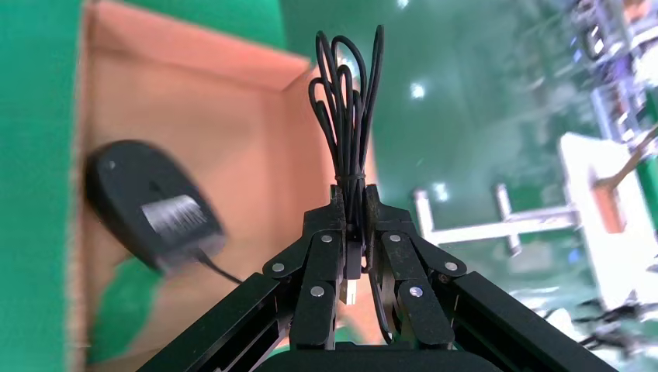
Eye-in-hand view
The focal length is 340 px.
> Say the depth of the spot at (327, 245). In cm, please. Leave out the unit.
11
